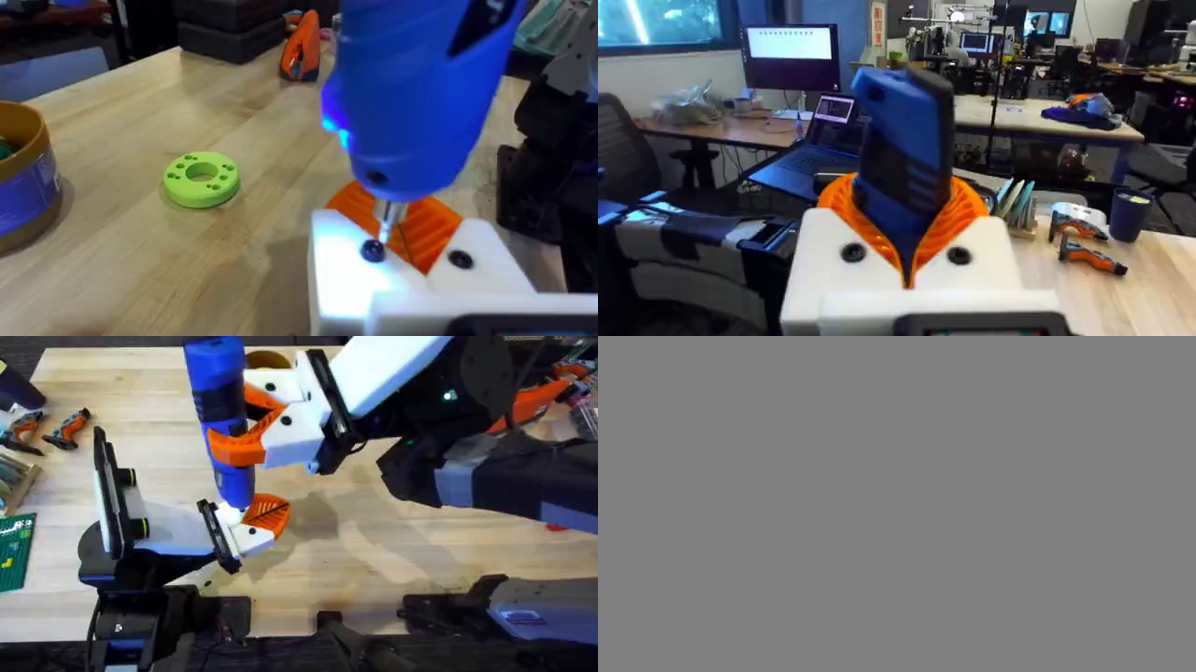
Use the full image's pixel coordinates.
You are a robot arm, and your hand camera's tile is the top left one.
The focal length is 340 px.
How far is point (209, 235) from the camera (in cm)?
36.0
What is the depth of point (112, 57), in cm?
243.9
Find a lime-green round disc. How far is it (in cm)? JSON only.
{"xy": [202, 177], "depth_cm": 42.9}
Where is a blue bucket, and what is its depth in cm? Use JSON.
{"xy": [23, 187], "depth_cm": 29.6}
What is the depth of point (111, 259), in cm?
32.6
